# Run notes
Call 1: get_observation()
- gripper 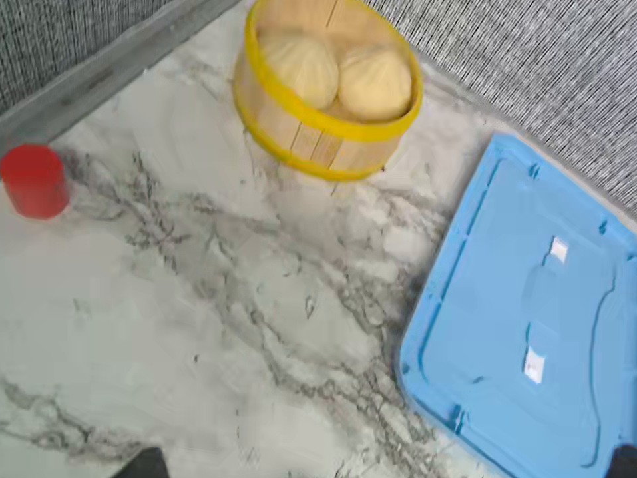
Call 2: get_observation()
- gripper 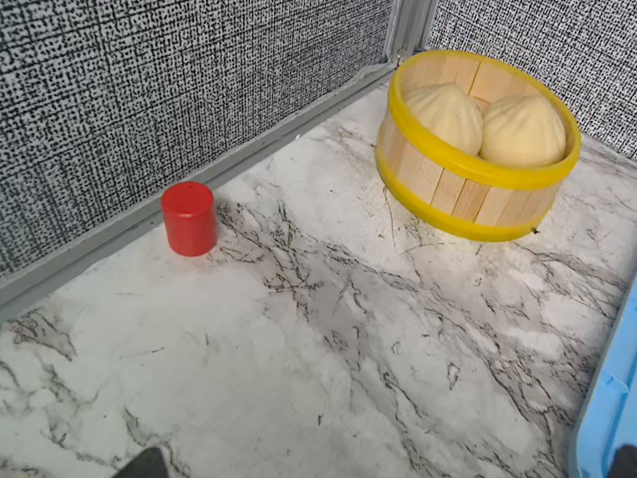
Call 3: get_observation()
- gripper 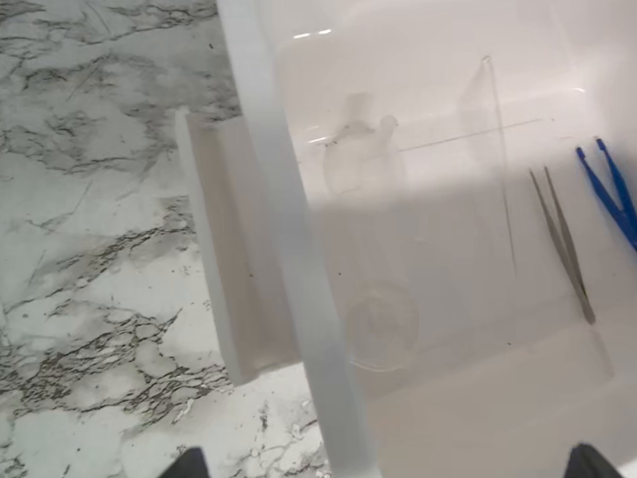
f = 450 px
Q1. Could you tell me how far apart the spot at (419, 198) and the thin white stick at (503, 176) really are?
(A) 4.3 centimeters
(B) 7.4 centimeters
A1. (B)

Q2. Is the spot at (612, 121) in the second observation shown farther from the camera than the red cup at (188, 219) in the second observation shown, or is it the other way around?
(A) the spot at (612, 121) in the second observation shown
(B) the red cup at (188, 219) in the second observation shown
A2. (A)

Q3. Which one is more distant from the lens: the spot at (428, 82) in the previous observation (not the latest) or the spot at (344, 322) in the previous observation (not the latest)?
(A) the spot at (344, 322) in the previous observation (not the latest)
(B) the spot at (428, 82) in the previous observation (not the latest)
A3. (B)

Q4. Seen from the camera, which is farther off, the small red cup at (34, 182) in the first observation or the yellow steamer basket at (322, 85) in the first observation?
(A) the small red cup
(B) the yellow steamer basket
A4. (B)

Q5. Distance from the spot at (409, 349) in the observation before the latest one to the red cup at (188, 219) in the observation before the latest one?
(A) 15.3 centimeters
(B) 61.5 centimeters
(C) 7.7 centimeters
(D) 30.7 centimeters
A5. (A)

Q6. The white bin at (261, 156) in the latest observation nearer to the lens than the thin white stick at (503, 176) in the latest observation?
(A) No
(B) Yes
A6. (B)

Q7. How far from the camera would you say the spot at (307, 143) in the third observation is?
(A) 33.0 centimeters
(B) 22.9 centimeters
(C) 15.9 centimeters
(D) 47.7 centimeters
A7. (A)

